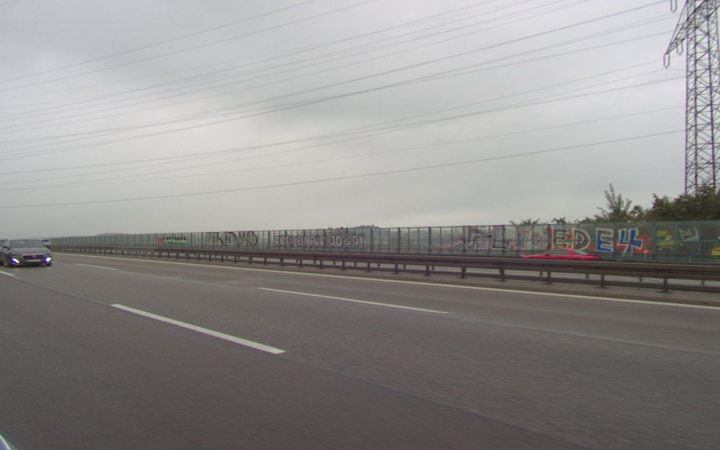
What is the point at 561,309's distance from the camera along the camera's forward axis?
844 cm

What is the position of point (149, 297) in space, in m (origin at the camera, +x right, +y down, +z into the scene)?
(-5.16, 1.73, 11.17)

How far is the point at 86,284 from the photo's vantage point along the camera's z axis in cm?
1453

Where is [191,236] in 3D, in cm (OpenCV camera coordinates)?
(-2597, 177, 7015)

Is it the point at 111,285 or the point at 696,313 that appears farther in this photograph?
the point at 111,285

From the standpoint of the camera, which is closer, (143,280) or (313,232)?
(143,280)

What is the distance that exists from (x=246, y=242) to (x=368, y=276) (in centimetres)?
4600

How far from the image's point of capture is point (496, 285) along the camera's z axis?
12046 mm

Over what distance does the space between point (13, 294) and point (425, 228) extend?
31041 mm

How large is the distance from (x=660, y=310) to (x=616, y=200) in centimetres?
3001

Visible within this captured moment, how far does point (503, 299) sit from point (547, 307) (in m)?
1.17

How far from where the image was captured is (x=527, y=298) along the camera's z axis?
9.92 m

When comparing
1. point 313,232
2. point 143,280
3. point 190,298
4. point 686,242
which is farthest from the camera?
point 313,232

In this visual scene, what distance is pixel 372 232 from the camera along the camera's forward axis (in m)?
43.8

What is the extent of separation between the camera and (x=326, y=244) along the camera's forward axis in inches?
1901

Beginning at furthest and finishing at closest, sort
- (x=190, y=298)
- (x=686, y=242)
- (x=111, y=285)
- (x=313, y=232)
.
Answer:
(x=313, y=232)
(x=686, y=242)
(x=111, y=285)
(x=190, y=298)

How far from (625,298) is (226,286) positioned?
1021cm

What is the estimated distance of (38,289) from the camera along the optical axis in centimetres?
1322

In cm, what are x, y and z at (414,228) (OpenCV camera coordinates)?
(485, 32, 3998)

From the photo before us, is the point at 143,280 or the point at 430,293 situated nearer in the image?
the point at 430,293

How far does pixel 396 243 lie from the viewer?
41.6m

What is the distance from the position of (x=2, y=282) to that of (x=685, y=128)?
2254 inches

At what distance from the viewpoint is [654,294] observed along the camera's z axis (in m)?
9.84
